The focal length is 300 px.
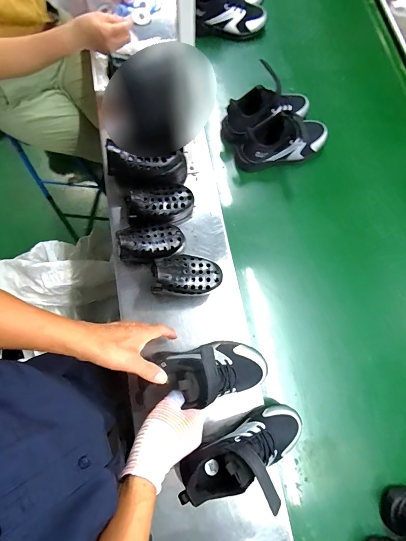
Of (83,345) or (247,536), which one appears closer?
(83,345)

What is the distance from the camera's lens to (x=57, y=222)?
4.960 ft

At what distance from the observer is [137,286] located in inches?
23.57

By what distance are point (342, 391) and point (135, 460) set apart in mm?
416

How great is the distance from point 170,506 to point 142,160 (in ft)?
2.033

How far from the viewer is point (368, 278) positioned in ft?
2.199

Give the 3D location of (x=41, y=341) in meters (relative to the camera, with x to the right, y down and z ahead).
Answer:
(-0.199, 0.087, 0.373)

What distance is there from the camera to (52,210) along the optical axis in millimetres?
1508

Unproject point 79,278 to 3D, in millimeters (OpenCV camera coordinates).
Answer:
(-439, 27, 1074)

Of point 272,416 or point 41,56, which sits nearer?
point 272,416

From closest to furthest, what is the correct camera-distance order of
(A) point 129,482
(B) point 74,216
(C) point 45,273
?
1. (A) point 129,482
2. (C) point 45,273
3. (B) point 74,216

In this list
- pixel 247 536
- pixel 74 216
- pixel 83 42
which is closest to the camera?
pixel 247 536

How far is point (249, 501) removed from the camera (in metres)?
0.508

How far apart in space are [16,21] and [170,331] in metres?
0.821

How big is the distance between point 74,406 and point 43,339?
90 mm

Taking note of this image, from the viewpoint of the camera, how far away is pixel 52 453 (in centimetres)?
28.6

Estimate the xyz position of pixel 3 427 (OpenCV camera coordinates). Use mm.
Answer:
(-164, 130, 250)

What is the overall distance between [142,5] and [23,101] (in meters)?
0.408

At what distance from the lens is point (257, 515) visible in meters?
0.500

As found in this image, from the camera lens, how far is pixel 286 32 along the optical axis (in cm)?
81.8

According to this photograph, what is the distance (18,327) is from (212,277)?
0.293 meters

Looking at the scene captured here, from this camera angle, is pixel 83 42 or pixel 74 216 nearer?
pixel 83 42

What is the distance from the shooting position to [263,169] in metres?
0.711
